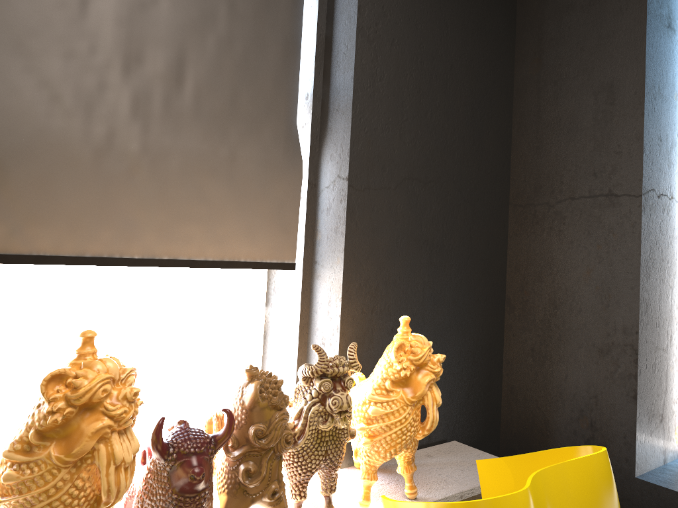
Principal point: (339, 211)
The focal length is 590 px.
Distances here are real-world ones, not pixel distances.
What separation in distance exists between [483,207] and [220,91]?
144cm

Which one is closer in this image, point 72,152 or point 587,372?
point 72,152

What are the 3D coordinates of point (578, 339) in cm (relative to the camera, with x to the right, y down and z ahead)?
(112, 60, 274)

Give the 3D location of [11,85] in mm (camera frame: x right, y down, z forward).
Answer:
(-1025, -395, 1833)

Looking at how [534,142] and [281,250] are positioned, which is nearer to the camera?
[281,250]

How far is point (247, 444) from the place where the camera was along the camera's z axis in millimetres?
1628

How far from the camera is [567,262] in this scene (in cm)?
281

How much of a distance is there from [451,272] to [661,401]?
1096 mm

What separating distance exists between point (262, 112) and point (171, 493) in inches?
57.9

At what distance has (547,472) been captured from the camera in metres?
1.51

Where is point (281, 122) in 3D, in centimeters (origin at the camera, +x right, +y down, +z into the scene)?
(-24, -38, 247)

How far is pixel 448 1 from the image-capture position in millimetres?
2808

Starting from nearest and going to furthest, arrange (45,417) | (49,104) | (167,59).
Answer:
(45,417)
(49,104)
(167,59)

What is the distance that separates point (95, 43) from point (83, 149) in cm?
37

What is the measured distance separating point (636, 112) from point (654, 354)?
3.56 feet

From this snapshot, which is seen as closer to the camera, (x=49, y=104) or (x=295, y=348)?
(x=49, y=104)

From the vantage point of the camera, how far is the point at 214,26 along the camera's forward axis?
2279 mm

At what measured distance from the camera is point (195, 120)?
2219 mm

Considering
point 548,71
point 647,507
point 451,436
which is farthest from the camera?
point 548,71

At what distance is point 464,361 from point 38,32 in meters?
2.27

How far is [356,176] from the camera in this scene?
2.43m

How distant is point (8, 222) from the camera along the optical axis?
1827 millimetres

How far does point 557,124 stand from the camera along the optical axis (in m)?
2.91
